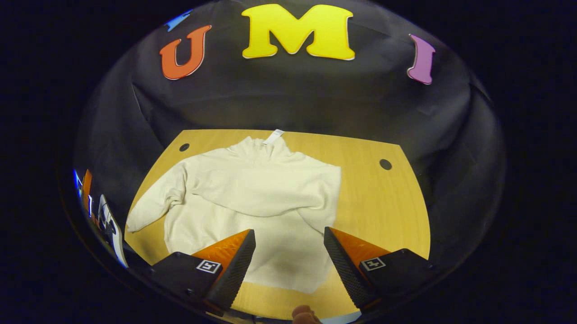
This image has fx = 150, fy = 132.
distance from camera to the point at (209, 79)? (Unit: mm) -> Roughly 397 millimeters.
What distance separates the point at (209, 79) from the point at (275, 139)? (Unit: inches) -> Roughly 15.6 inches.
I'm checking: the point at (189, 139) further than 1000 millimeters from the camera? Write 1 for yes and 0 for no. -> 0
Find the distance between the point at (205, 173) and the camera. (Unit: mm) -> Roughly 425 millimeters.
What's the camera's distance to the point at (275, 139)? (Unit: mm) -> Roughly 555 millimeters.
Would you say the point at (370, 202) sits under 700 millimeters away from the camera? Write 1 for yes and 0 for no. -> 1
